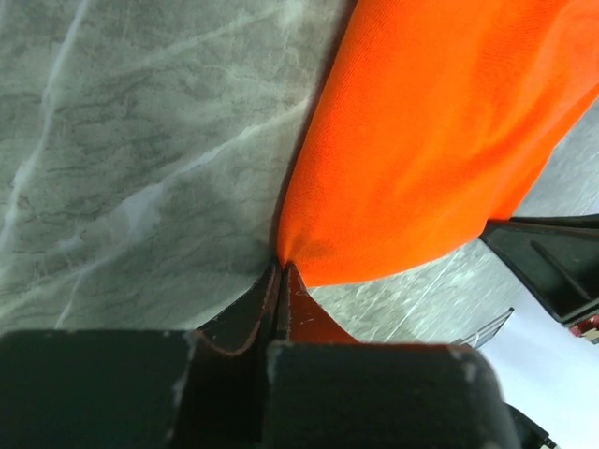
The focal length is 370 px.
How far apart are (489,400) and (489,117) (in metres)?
0.169

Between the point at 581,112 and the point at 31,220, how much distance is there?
0.287 meters

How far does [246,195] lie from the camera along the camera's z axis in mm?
120

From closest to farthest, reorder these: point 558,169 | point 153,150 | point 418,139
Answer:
point 153,150 < point 418,139 < point 558,169

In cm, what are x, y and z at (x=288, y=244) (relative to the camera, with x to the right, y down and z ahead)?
(-0.4, 0.7, 14.3)

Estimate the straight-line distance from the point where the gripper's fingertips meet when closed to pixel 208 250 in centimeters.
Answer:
3.7

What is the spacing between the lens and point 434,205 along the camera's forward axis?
0.601ft

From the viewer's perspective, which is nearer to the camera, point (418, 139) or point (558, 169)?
point (418, 139)

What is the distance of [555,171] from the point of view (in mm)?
331

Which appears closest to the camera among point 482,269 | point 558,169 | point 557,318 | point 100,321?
point 100,321

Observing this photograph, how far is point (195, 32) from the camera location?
0.270 ft

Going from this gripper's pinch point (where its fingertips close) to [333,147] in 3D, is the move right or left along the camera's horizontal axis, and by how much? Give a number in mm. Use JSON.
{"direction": "right", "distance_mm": 18}

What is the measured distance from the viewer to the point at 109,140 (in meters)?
0.084

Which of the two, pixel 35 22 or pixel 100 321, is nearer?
pixel 35 22

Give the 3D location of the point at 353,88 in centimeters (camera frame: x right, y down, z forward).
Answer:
(1.7, -4.4, 11.5)

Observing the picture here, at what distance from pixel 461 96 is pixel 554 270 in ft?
0.546

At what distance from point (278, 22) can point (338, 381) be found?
0.090 meters

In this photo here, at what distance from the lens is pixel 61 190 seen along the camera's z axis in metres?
0.084

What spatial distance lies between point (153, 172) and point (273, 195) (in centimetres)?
4.4

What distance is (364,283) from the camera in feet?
0.708

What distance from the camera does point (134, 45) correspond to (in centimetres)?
7.6

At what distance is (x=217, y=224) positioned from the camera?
120 mm

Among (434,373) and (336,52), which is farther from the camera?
(336,52)

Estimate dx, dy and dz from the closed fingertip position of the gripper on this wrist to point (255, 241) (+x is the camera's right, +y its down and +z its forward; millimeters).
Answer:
(-10, -12, -13)

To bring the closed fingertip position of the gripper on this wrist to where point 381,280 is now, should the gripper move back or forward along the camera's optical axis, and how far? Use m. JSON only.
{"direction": "forward", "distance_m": 0.078}

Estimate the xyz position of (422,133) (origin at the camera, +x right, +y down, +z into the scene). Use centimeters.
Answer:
(5.1, -3.8, 14.8)

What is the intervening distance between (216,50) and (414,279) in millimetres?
219
